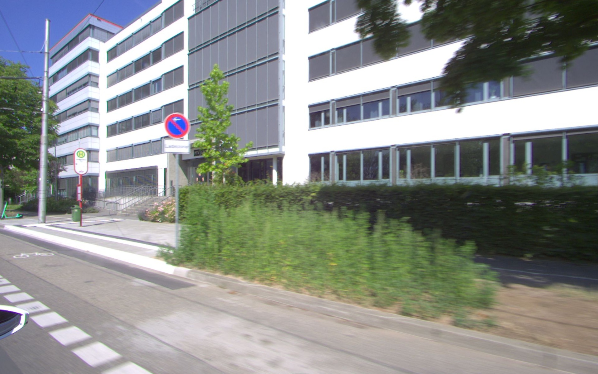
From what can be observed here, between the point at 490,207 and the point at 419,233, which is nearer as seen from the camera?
the point at 490,207

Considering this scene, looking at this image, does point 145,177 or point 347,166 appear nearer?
point 347,166

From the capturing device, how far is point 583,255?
6302mm

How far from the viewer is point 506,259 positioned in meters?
7.03

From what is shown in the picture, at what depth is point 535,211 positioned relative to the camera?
668cm

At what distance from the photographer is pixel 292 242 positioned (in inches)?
214

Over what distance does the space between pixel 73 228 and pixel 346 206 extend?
40.6 ft

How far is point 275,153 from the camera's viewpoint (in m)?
21.5

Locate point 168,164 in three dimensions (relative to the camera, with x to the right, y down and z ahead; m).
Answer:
(-11.17, -2.34, 26.10)

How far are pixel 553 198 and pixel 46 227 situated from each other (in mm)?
18678

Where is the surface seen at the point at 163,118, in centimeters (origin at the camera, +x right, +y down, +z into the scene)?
(-342, -181, 773)

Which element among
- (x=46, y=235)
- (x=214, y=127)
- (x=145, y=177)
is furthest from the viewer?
(x=145, y=177)

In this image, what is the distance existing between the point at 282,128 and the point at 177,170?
11.2 m

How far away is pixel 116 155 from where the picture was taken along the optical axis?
38247mm

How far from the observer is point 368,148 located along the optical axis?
57.9 feet

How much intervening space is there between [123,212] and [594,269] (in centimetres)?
2476

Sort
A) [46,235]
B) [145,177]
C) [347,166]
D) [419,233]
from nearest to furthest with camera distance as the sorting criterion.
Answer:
[419,233] → [46,235] → [347,166] → [145,177]

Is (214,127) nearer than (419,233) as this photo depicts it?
No

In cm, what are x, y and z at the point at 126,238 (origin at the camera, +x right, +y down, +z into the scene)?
(-592, 150, 1050)

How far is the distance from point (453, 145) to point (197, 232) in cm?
1331

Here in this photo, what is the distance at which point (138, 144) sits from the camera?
3456cm

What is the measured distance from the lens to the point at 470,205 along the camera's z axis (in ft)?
24.6

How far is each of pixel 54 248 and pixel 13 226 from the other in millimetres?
8684
